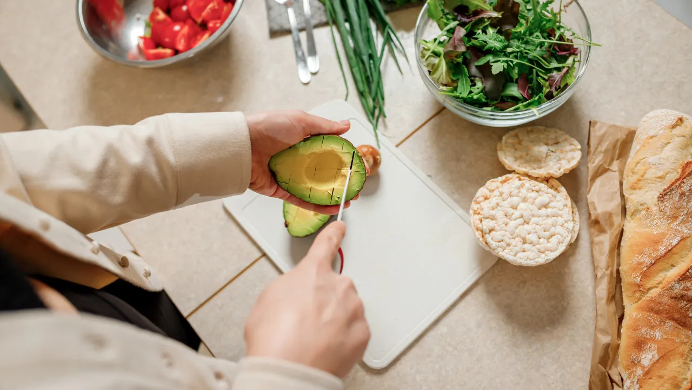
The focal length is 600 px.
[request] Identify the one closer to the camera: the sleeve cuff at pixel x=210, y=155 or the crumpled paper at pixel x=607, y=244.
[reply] the sleeve cuff
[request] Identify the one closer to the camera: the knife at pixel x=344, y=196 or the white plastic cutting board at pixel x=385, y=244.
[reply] the knife
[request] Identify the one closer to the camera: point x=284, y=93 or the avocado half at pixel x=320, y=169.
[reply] the avocado half at pixel x=320, y=169
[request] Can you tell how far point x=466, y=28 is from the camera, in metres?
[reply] 0.671m
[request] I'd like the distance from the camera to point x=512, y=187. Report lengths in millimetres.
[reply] 670mm
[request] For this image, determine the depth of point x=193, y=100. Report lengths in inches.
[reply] 31.4in
